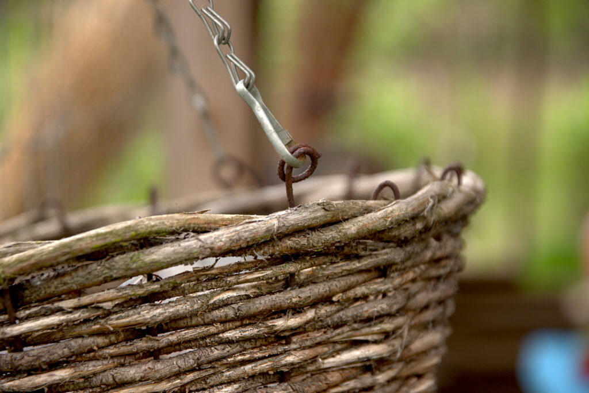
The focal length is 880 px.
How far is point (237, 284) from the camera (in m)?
0.316
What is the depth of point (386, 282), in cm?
33.6
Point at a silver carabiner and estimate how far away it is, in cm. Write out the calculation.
Location: (269, 124)
Edge pixels: (240, 80), (298, 167)
Apparent size = sqrt((298 - 240)^2 + (167 - 80)^2) = 105 px
True size: about 3.9 cm
Depth = focal length * true size / apparent size = 880 * 3.9 / 105 = 32.7 cm
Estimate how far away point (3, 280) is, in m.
0.298
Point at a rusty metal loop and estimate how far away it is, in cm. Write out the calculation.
Location: (289, 169)
Edge pixels: (289, 206), (308, 145)
Apparent size = sqrt((308 - 289)^2 + (206 - 145)^2) = 64 px
True size: about 2.4 cm
Depth = focal length * true size / apparent size = 880 * 2.4 / 64 = 33.0 cm
